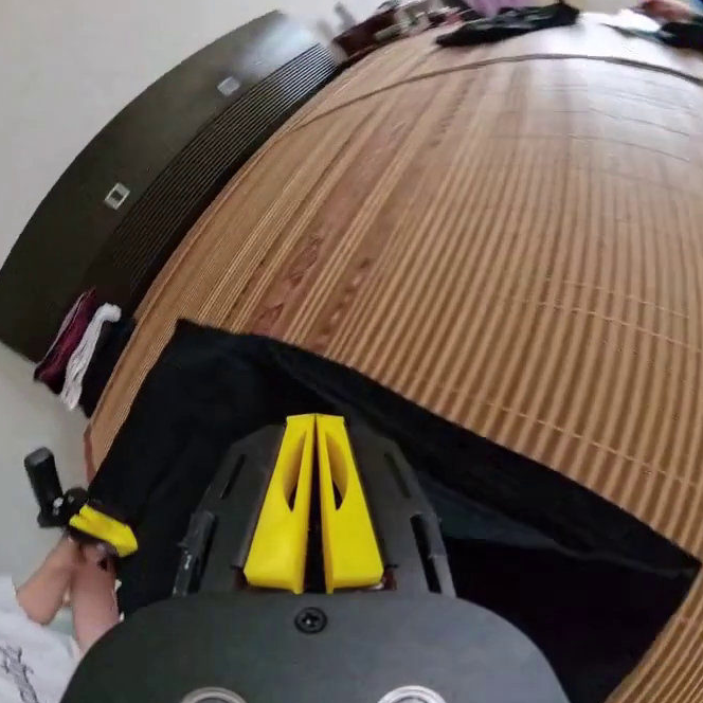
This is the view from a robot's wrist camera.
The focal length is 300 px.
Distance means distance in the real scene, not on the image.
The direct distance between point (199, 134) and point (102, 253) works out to 83.2 centimeters.
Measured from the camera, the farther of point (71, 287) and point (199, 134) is point (199, 134).
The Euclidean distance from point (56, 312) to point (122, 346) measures 43.6 centimeters.
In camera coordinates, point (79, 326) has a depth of 110.7 centimeters.
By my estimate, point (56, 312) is 106.9 centimeters from the camera.
